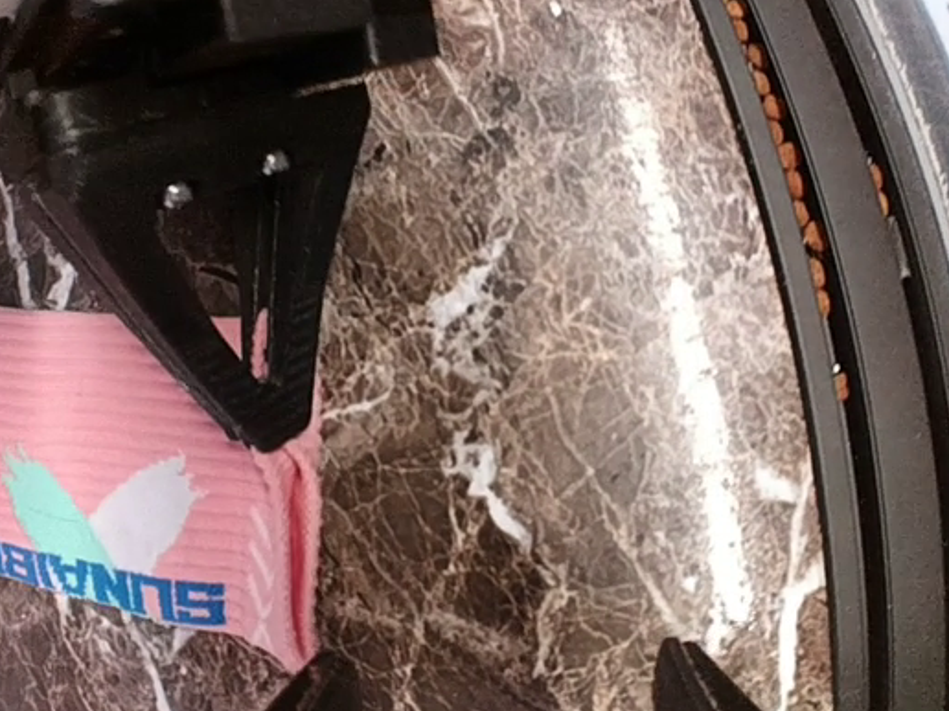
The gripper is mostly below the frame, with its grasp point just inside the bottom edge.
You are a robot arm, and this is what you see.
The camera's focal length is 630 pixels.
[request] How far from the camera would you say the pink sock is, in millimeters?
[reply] 147 millimeters.
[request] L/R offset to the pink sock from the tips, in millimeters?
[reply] 119 millimeters left.
